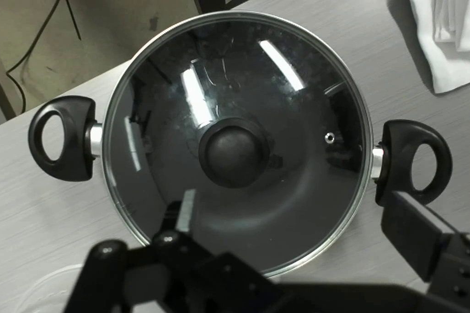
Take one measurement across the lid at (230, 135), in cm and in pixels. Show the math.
Real size ~ 25.3 cm
Edge pixels: (110, 104), (368, 171)
Apparent size = sqrt((368 - 110)**2 + (171 - 104)**2) = 267 px
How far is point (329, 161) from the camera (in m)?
0.327
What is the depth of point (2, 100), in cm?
136.1
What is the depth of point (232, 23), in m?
0.300
